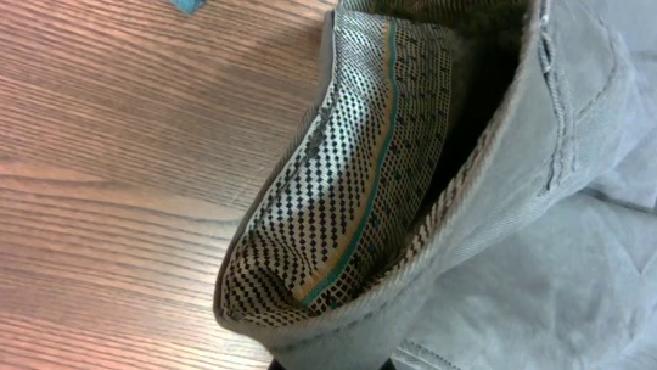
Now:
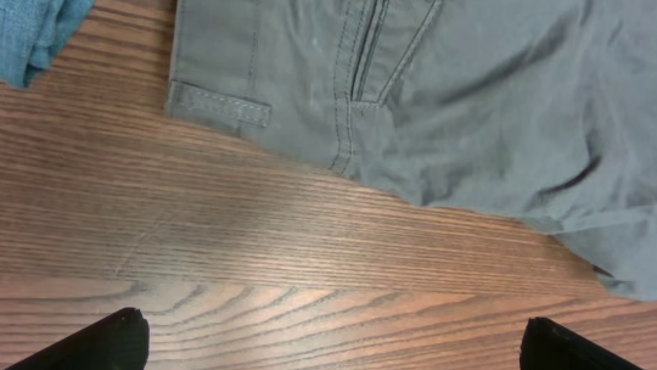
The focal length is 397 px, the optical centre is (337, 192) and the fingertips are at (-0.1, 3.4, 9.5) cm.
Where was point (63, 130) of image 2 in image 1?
[210, 61]
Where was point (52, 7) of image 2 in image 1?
out of view
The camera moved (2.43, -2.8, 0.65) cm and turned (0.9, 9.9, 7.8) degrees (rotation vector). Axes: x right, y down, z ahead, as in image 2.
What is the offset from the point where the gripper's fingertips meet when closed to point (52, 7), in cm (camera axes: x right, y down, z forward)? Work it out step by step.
Match in image 1: out of view, so can't triangulate
Depth by eye: about 16.5 cm
Right of the camera: about -12.0 cm
Down from the camera: about -7.8 cm
Offset = (right, down, depth) - fingertips = (-12.0, -7.8, 16.5) - (-0.1, 3.4, 9.5) = (-11.9, -11.2, 7.0) cm
Between the fingers? no
